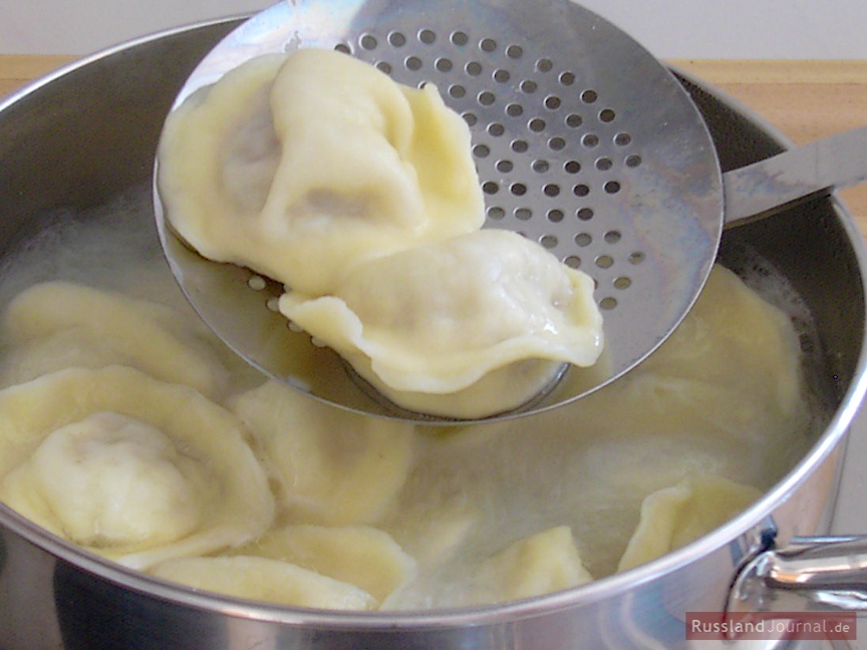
How wide is the dumpling at pixel (314, 169) where the fingers would close on it (inches)?
Around 2.5 inches
